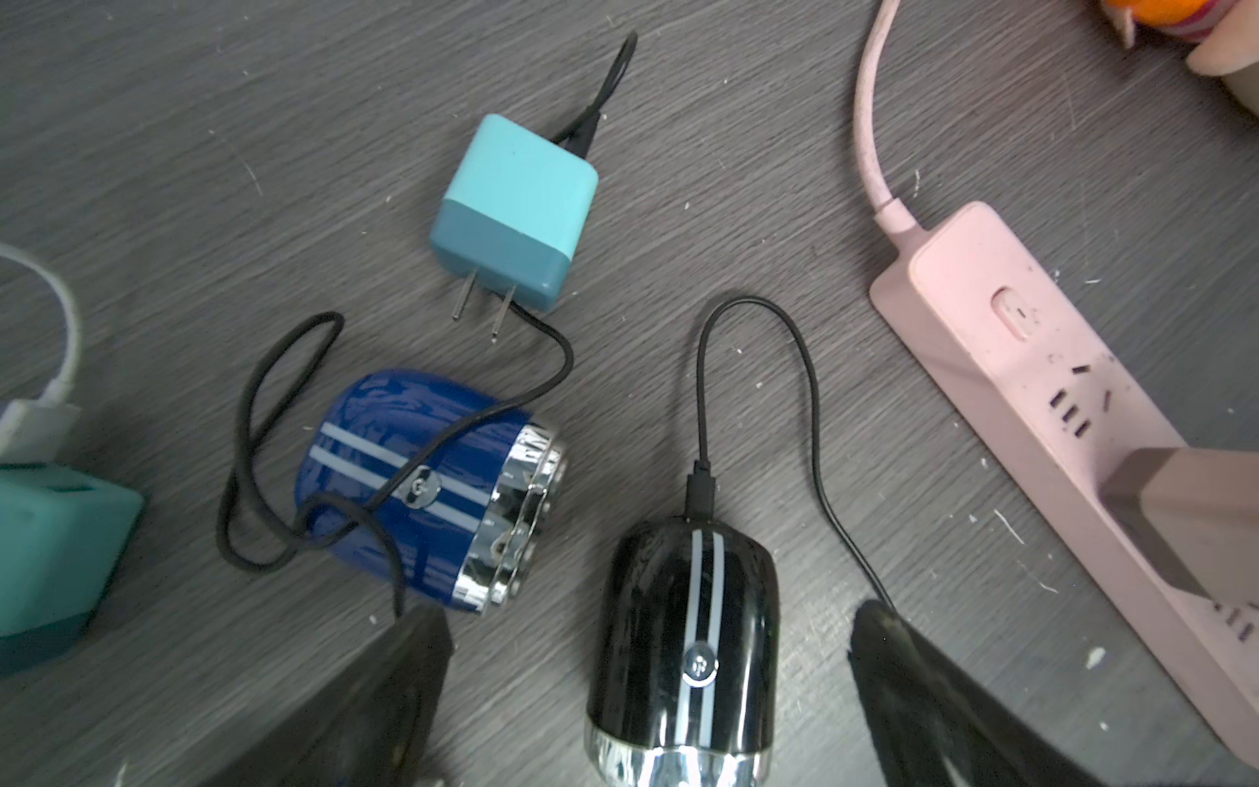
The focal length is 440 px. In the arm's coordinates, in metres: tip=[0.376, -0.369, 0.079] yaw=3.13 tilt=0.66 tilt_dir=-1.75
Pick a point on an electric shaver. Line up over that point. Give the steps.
Electric shaver: pixel (686, 634)
Where the gripper would land: (627, 587)
Gap right in the image: about 0.016 m
Gap up in the image: about -0.011 m
Image right, in the arm's axes = (cos(yaw), sin(yaw)) = (cos(3.13), sin(3.13)) = (-1.000, 0.012)
Image up, in the arm's axes = (-sin(yaw), cos(yaw)) = (-0.012, -1.000)
Move = gap right * image right + gap up * image up = 0.016 * (-1.000, 0.012) + (-0.011) * (-0.012, -1.000) = (-0.016, 0.011) m
New position = tip + move = (0.376, -0.369) + (-0.016, 0.011) = (0.360, -0.358) m
Distance to move = sqrt((-0.016)^2 + 0.011^2) = 0.019 m
Lined up before moving (within 0.02 m)? 0.019 < 0.02, so yes
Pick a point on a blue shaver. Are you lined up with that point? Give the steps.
Blue shaver: pixel (437, 483)
Where the gripper would land: (627, 587)
Gap right in the image: about -0.051 m
Gap up in the image: about 0.027 m
Image right, in the arm's axes = (cos(yaw), sin(yaw)) = (cos(3.13), sin(3.13)) = (-1.000, 0.012)
Image up, in the arm's axes = (-sin(yaw), cos(yaw)) = (-0.012, -1.000)
Move = gap right * image right + gap up * image up = -0.051 * (-1.000, 0.012) + 0.027 * (-0.012, -1.000) = (0.051, -0.028) m
New position = tip + move = (0.376, -0.369) + (0.051, -0.028) = (0.427, -0.397) m
Distance to move = sqrt(0.051^2 + (-0.028)^2) = 0.058 m
Lined up (within 0.02 m)? 0.058 >= 0.02, so no
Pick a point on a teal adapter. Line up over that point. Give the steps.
Teal adapter: pixel (509, 218)
Where the gripper would land: (627, 587)
Gap right in the image: about -0.036 m
Gap up in the image: about 0.101 m
Image right, in the arm's axes = (cos(yaw), sin(yaw)) = (cos(3.13), sin(3.13)) = (-1.000, 0.012)
Image up, in the arm's axes = (-sin(yaw), cos(yaw)) = (-0.012, -1.000)
Move = gap right * image right + gap up * image up = -0.036 * (-1.000, 0.012) + 0.101 * (-0.012, -1.000) = (0.035, -0.101) m
New position = tip + move = (0.376, -0.369) + (0.035, -0.101) = (0.411, -0.470) m
Distance to move = sqrt(0.035^2 + (-0.101)^2) = 0.107 m
Lined up before moving (within 0.02 m)? 0.107 >= 0.02, so no
